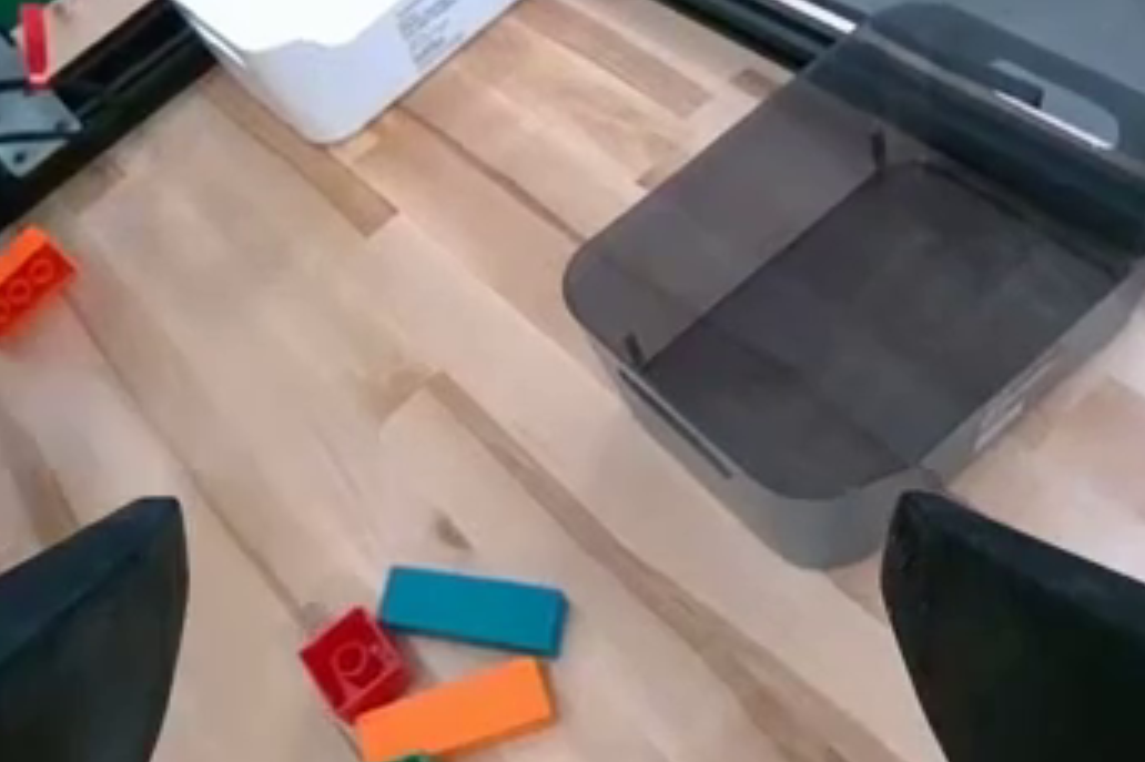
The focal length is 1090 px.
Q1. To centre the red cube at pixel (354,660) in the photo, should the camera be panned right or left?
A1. left

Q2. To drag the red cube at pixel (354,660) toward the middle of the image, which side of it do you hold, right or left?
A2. right

